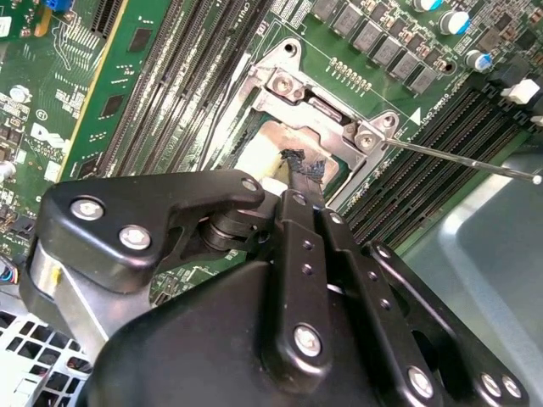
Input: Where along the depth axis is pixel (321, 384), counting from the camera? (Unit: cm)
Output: Pixel (321, 384) sits about 6.3 centimetres away.
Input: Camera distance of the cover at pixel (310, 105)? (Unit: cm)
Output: The cover at pixel (310, 105) sits about 14.7 centimetres away.
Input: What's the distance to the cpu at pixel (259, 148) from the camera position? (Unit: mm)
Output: The depth is 156 millimetres.
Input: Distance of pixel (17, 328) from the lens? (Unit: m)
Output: Pixel (17, 328) sits about 0.234 metres away.
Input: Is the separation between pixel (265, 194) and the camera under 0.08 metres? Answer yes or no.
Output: no
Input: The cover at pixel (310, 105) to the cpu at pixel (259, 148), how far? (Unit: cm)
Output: Approximately 3.0 centimetres.
